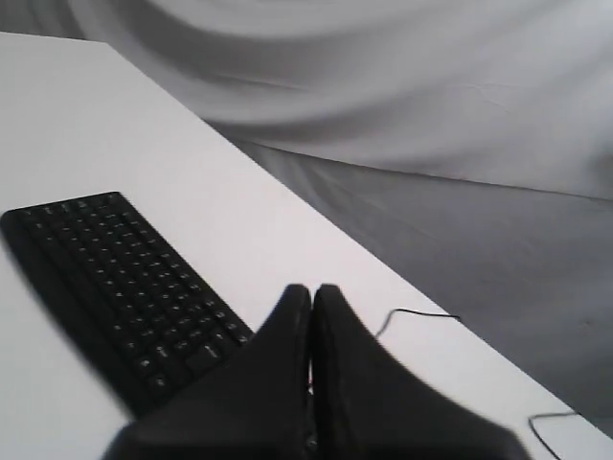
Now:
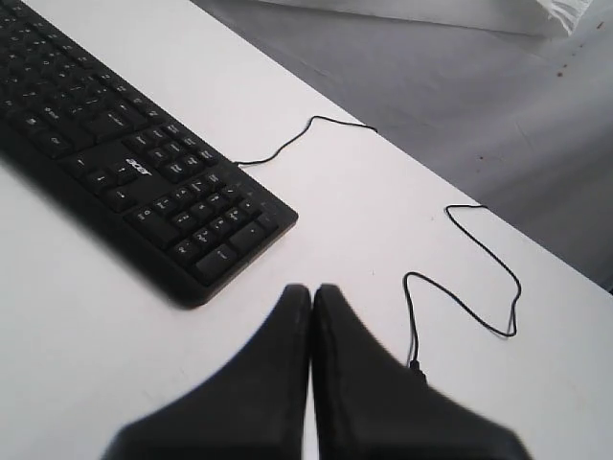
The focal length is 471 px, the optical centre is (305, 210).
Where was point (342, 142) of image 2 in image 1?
[422, 339]
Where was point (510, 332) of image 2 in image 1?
out of view
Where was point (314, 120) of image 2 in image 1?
[395, 313]
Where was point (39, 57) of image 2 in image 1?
[162, 288]
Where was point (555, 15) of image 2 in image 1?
out of view
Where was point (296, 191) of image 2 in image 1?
hidden
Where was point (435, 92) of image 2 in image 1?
[532, 253]
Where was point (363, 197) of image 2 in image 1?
hidden
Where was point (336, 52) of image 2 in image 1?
[428, 209]
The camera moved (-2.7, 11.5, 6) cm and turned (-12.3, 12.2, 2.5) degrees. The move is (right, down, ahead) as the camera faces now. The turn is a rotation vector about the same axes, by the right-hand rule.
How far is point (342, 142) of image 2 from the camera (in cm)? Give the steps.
In image 1: (422, 339)
Lens distortion: small
Without the rotation = (422, 339) rotated by (12.3, -12.2, -2.5) degrees = (320, 230)
Shift in y = 230 - 142 = 88 px
Pixels from centre = 230 - 210 = 20 px
Depth = (focal length * move down - pixels from centre * move ahead) / shift = (471 * 11.5 - 20 * 6) / 88 = (5416.5 - 120) / 88 = 5296.5 / 88 = 60.2 cm
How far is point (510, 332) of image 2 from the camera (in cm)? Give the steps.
In image 1: out of view, so can't triangulate
Depth by eye ≈ 47.0 cm
